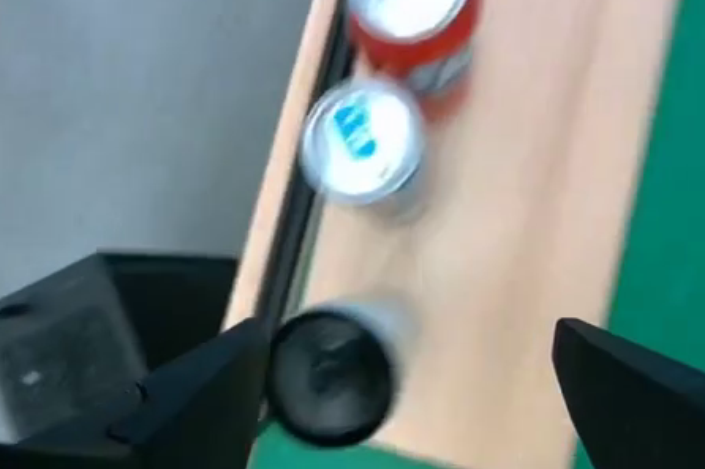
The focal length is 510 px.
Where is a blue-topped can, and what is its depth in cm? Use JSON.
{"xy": [359, 139], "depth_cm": 21.0}
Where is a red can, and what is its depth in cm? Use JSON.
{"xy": [410, 21], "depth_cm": 23.0}
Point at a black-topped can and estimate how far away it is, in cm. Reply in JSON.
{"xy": [326, 378], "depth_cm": 18.2}
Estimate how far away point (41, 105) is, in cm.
140.3
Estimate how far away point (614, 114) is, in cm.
32.1
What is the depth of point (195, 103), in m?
1.320
